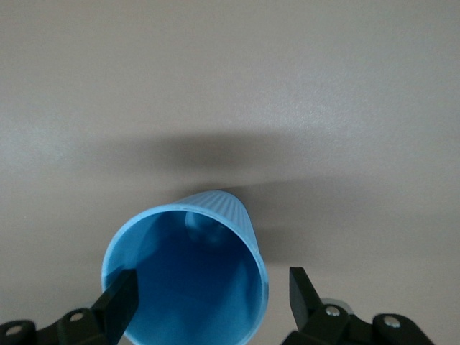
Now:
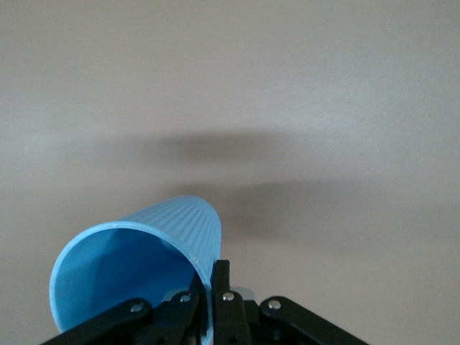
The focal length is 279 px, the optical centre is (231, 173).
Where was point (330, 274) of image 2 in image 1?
hidden
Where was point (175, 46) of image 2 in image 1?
[106, 24]
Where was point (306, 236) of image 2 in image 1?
[275, 253]
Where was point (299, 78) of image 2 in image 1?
[258, 59]
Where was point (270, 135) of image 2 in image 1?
[226, 131]
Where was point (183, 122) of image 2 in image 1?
[121, 118]
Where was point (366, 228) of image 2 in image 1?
[347, 242]
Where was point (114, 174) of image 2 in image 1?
[42, 184]
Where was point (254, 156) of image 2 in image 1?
[207, 157]
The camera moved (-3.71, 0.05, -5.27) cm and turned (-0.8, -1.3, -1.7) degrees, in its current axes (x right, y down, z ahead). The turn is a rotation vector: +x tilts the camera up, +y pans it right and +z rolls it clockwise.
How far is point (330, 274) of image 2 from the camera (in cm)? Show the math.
Match in image 1: hidden, so can't triangulate
Estimated depth ≈ 29.4 cm
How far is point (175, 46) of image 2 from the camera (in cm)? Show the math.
Match in image 1: (106, 24)
Lens distortion: small
With the camera's turn undone = (106, 24) rotated by (0.8, 1.3, 1.7) degrees = (117, 17)
Shift in x = 117 - 175 = -58 px
Pixels from centre = 117 - 231 = -114 px
Depth = (focal length · move right - pixels from centre · move ahead) / shift = (279 · (-3.71) - (-114) · (-5.27)) / (-58) = (-1035.09 - 600.78) / (-58) = -1635.87 / (-58) = 28.2 cm
